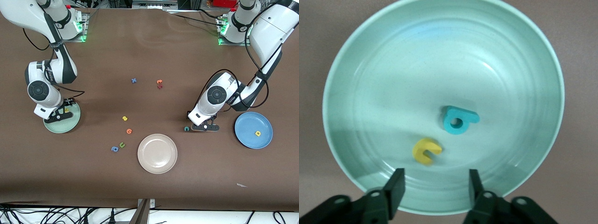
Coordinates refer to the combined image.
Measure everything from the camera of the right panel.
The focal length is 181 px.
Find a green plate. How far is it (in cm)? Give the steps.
Location: (392, 70)
Opposite edges: (322, 107), (563, 107)
Apparent size = 563 - 322 = 241 px
Physical size: about 19.4 cm
Distance = focal length * physical size / apparent size = 181 * 19.4 / 241 = 14.6 cm
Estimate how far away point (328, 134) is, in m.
0.14
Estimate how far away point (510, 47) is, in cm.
14.7
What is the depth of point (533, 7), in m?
0.15
